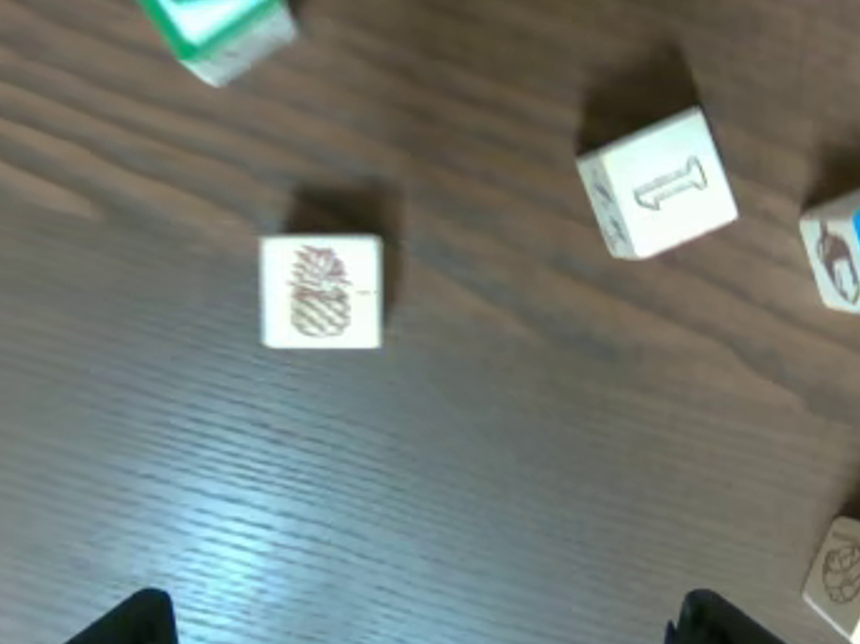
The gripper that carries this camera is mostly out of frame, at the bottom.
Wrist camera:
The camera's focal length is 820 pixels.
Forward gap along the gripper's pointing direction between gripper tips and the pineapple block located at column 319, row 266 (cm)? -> 13.0 centimetres
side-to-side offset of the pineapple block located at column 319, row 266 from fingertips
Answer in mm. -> left by 25 millimetres
